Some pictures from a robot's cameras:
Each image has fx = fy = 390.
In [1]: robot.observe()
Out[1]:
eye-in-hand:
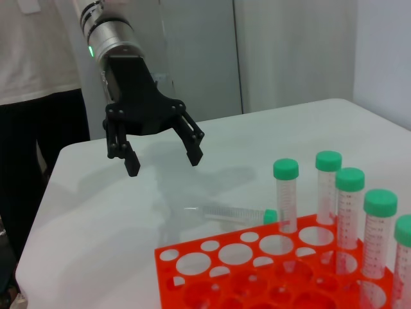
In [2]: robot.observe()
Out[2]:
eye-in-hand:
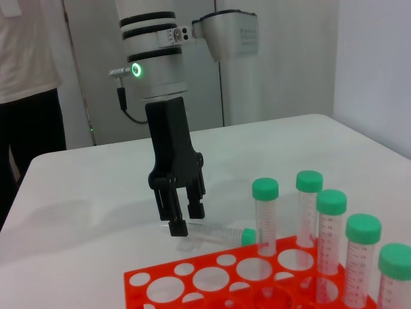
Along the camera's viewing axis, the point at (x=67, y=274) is 41.5cm out.
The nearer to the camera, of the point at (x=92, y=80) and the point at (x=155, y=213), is the point at (x=155, y=213).
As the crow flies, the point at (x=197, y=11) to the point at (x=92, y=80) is 63.8cm.
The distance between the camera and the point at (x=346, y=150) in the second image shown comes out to 68.4cm.
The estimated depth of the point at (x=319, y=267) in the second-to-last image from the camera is 27.3cm.
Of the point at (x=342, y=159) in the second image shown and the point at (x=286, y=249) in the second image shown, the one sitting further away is the point at (x=342, y=159) in the second image shown.
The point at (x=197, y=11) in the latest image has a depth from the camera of 196.7cm.
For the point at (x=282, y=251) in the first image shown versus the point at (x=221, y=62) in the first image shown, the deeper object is the point at (x=221, y=62) in the first image shown.
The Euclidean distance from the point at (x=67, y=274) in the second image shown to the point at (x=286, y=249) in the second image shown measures 25.0cm.
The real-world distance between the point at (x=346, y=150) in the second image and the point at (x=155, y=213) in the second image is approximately 36.3cm.
